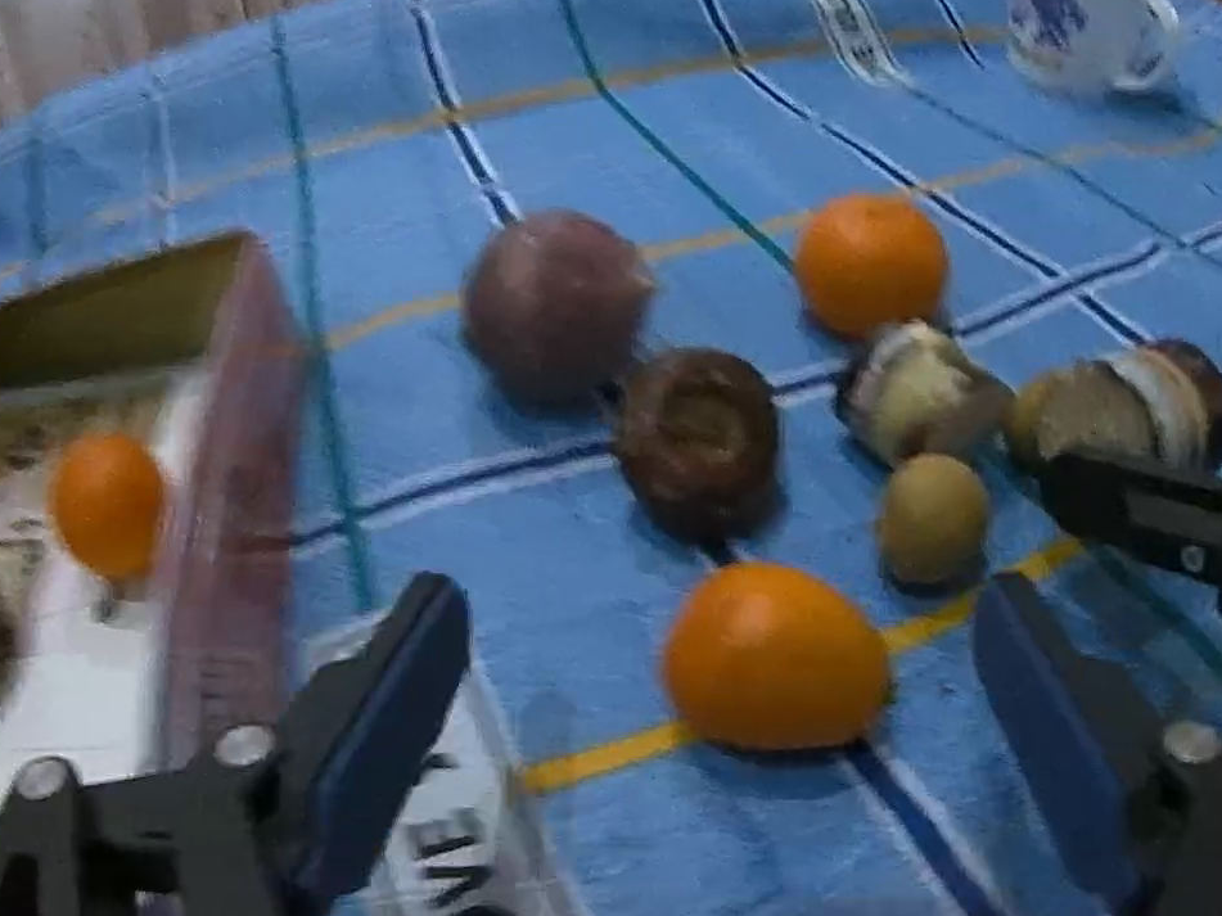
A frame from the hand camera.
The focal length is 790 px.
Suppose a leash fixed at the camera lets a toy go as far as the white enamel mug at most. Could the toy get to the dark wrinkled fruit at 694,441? yes
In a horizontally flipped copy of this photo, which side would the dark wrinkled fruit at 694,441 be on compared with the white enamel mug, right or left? right
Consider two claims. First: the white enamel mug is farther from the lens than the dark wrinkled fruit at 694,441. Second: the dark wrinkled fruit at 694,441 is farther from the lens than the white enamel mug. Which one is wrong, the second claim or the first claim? the second claim
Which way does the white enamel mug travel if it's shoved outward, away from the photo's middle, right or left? right
